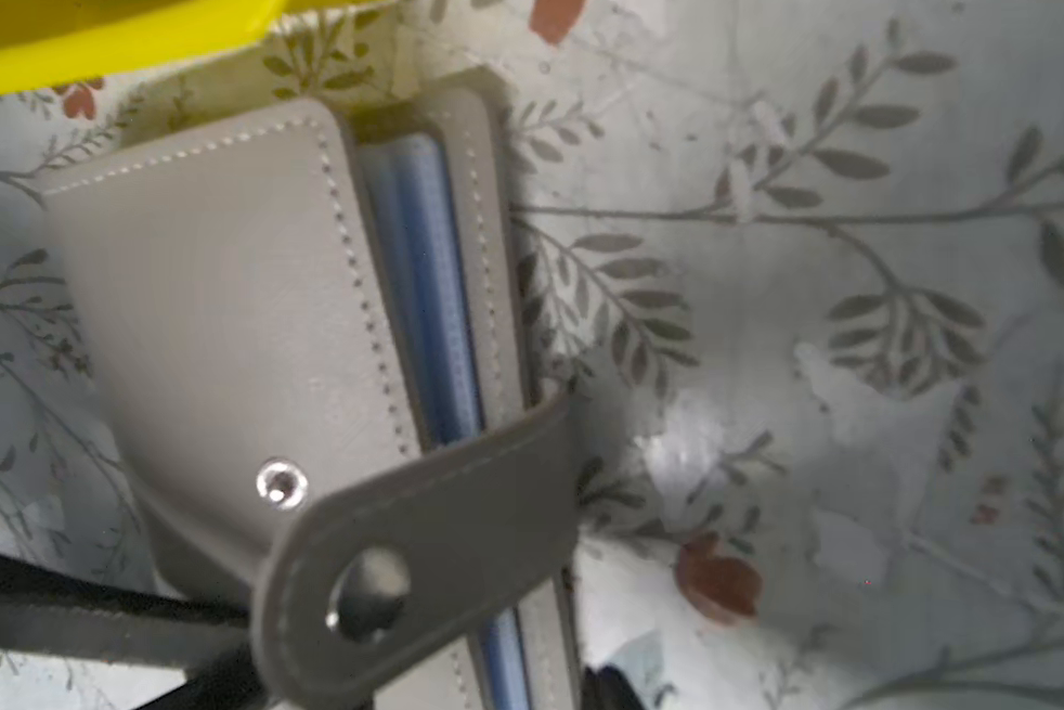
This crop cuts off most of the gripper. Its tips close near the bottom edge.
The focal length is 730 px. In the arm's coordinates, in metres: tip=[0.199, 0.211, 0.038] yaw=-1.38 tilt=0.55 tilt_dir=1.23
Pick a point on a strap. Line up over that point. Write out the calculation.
Strap: at (411, 546)
Going straight down, the gripper lands at: (541, 606)
Gap right in the image ≈ -0.001 m
Gap up in the image ≈ 0.027 m
Image right, in the arm's axes = (cos(yaw), sin(yaw)) = (cos(-1.38), sin(-1.38)) = (0.190, -0.982)
Image up, in the arm's axes = (-sin(yaw), cos(yaw)) = (0.982, 0.190)
Move = gap right × image right + gap up × image up = -0.001 × (0.190, -0.982) + 0.027 × (0.982, 0.190) = (0.026, 0.006) m
Goal = tip + move = (0.199, 0.211) + (0.026, 0.006) = (0.225, 0.217) m
Distance to move = √(0.026² + 0.006²) = 0.027 m
Lined up to begin with (within 0.02 m)? 0.027 ≥ 0.02, so no
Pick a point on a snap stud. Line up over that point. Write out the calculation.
Snap stud: at (281, 483)
Going straight down, the gripper lands at: (541, 606)
Gap right in the image ≈ -0.041 m
Gap up in the image ≈ 0.017 m
Image right, in the arm's axes = (cos(yaw), sin(yaw)) = (cos(-1.38), sin(-1.38)) = (0.190, -0.982)
Image up, in the arm's axes = (-sin(yaw), cos(yaw)) = (0.982, 0.190)
Move = gap right × image right + gap up × image up = -0.041 × (0.190, -0.982) + 0.017 × (0.982, 0.190) = (0.009, 0.043) m
Goal = tip + move = (0.199, 0.211) + (0.009, 0.043) = (0.208, 0.254) m
Distance to move = √(0.009² + 0.043²) = 0.044 m
Lined up to begin with (within 0.02 m)? 0.044 ≥ 0.02, so no
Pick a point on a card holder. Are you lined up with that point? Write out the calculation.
Card holder: at (241, 310)
Going straight down, the gripper lands at: (541, 606)
Gap right in the image ≈ -0.044 m
Gap up in the image ≈ 0.043 m
Image right, in the arm's axes = (cos(yaw), sin(yaw)) = (cos(-1.38), sin(-1.38)) = (0.190, -0.982)
Image up, in the arm's axes = (-sin(yaw), cos(yaw)) = (0.982, 0.190)
Move = gap right × image right + gap up × image up = -0.044 × (0.190, -0.982) + 0.043 × (0.982, 0.190) = (0.034, 0.051) m
Goal = tip + move = (0.199, 0.211) + (0.034, 0.051) = (0.233, 0.262) m
Distance to move = √(0.034² + 0.051²) = 0.061 m
Lined up (within 0.02 m)? 0.061 ≥ 0.02, so no
